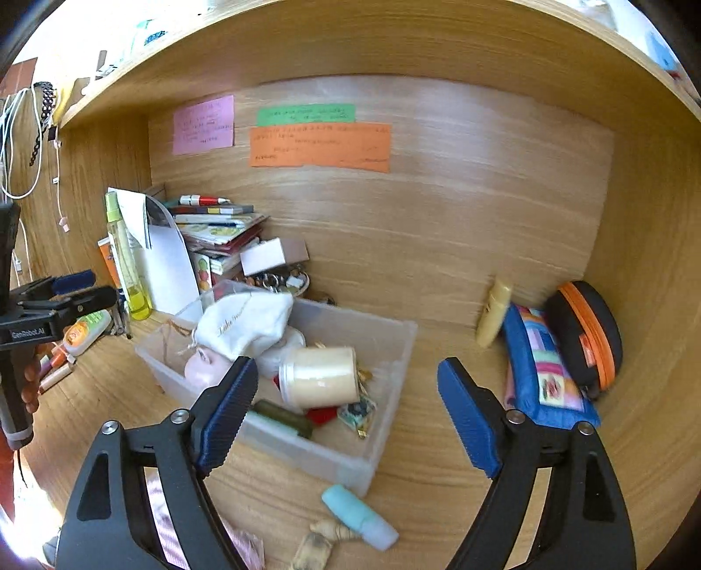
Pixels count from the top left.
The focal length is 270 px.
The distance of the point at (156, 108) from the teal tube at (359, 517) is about sixty centimetres.
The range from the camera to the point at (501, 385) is twenty-eight centimetres.
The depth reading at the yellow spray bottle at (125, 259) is thirty-one centimetres.
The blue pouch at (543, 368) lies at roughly twenty-two centimetres from the camera.
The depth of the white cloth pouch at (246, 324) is twenty-seven centimetres.
